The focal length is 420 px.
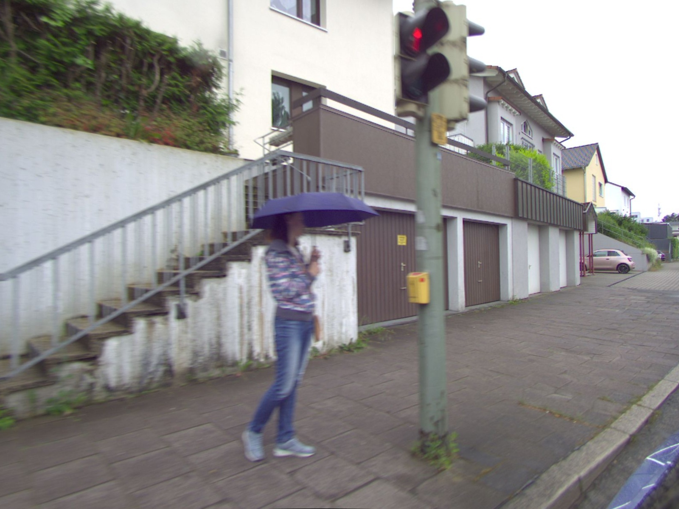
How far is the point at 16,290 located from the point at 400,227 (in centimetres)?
654

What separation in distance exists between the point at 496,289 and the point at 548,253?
466cm

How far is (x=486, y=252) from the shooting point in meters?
11.7

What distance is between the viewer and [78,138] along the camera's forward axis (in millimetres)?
4720

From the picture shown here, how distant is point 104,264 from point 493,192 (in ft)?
31.0

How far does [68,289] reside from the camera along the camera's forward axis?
461 cm

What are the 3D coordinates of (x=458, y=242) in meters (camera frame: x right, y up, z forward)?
(2.80, 0.28, 10.12)

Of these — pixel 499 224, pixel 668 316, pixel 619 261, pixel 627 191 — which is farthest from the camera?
pixel 627 191

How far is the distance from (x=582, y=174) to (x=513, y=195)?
32.7m

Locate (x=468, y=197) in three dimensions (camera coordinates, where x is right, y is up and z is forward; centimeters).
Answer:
(310, 131, 1024)

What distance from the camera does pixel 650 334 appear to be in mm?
7443

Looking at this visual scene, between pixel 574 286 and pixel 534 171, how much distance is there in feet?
17.1

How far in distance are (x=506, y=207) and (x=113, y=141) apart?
9956 millimetres

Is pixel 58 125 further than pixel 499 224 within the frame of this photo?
No

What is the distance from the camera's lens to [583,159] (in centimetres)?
3991

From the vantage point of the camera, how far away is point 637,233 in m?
32.2

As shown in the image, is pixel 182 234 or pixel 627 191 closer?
pixel 182 234

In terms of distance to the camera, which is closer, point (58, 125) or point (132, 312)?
point (132, 312)

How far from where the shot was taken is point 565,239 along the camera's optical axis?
17937mm

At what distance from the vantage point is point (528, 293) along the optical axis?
42.4 ft

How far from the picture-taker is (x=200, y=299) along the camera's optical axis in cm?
441

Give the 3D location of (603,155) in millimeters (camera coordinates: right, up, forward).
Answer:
(27116, 9803, 44499)

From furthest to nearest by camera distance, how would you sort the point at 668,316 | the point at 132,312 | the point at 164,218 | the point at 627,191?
the point at 627,191 > the point at 668,316 > the point at 164,218 > the point at 132,312
